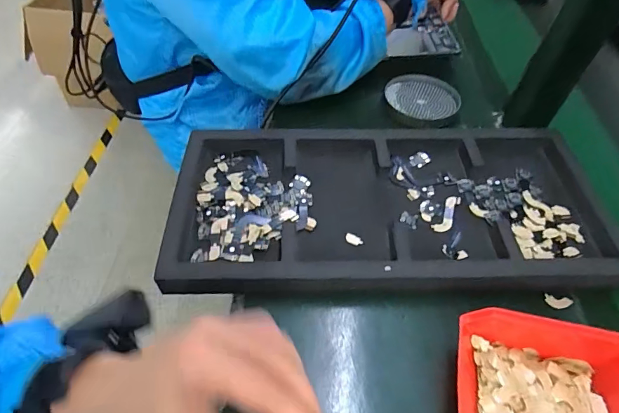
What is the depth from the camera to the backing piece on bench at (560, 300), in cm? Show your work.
Edges: (543, 299), (573, 304)
Real size parallel to the image plane: about 3.1 cm
Size in pixels = sqrt((573 - 543)^2 + (304 - 299)^2) = 30 px
Focal length: about 400 px
Distance = focal length * real size / size in pixels = 400 * 3.1 / 30 = 41.3 cm
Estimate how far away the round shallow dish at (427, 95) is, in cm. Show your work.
Edges: (383, 91), (461, 104)
Real size parallel to the image plane: about 12.3 cm
Size in pixels = sqrt((461 - 383)^2 + (104 - 91)^2) = 79 px
Distance = focal length * real size / size in pixels = 400 * 12.3 / 79 = 62.3 cm
